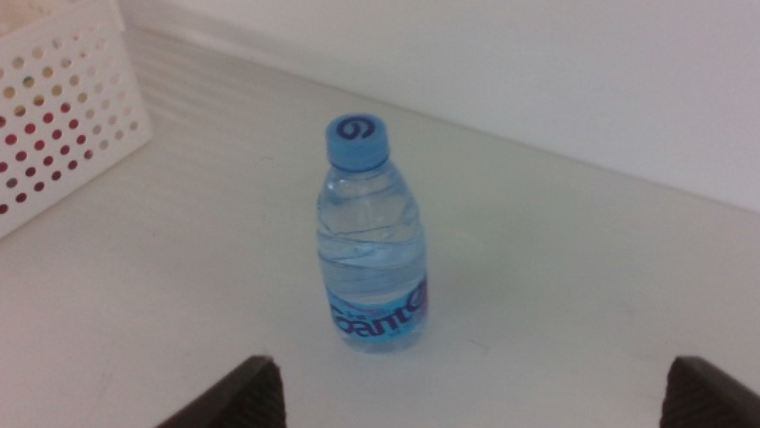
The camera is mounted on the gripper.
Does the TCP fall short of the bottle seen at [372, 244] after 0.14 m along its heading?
Yes.

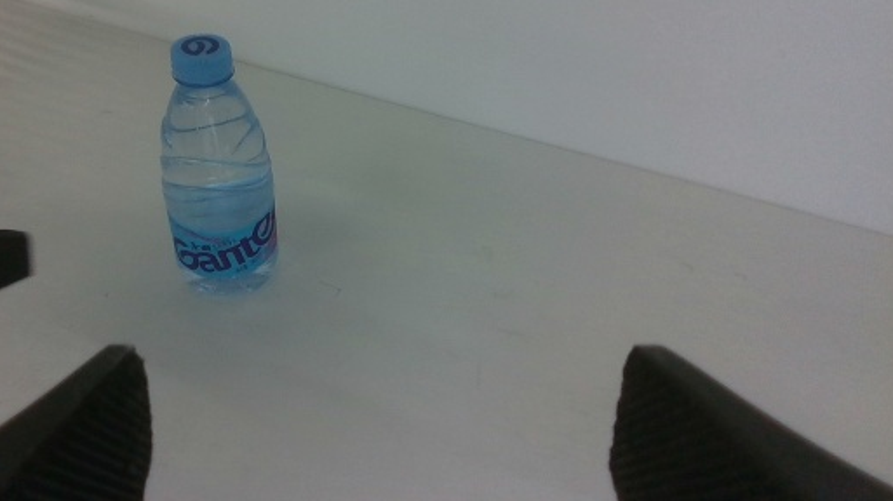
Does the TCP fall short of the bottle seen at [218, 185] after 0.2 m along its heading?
Yes.

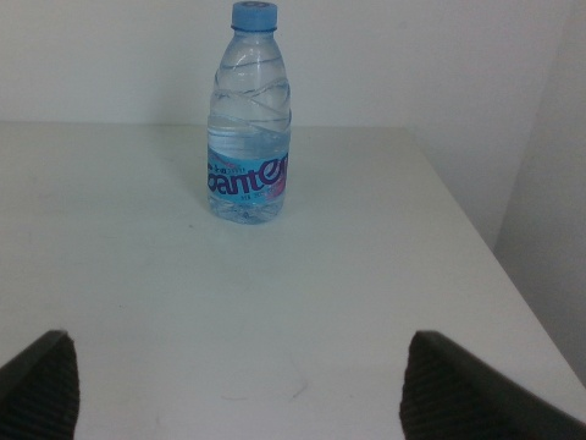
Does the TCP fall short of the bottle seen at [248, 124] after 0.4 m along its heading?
No.

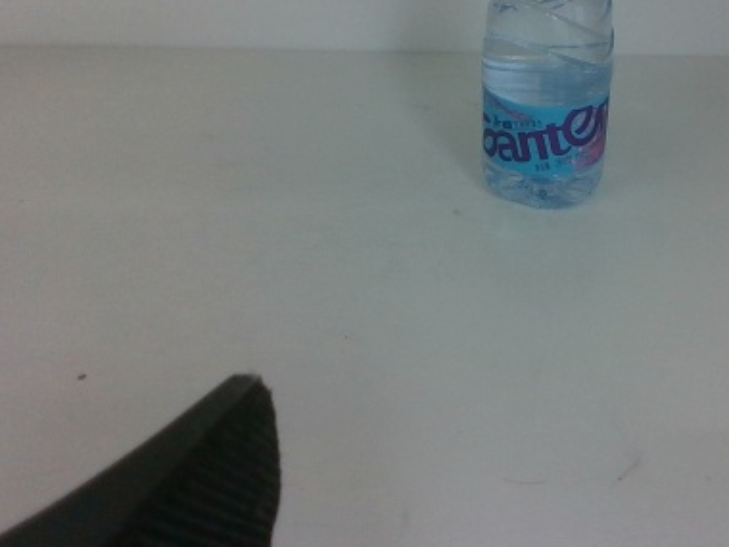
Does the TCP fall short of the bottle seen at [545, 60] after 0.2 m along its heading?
Yes.

